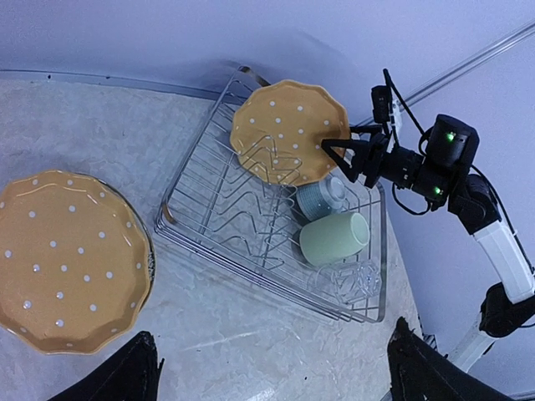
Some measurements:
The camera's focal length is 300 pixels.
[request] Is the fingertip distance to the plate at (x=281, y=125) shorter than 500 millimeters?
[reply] yes
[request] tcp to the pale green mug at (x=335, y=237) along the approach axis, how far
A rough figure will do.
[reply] Looks like 32 centimeters.
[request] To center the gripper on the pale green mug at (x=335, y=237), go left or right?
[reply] Hmm, right.
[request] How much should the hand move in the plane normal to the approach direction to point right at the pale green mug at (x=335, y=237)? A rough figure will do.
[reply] You'd move 11 centimeters to the right and 17 centimeters down.
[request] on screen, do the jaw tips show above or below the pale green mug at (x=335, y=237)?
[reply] In the 2D image, the jaw tips are below the pale green mug at (x=335, y=237).
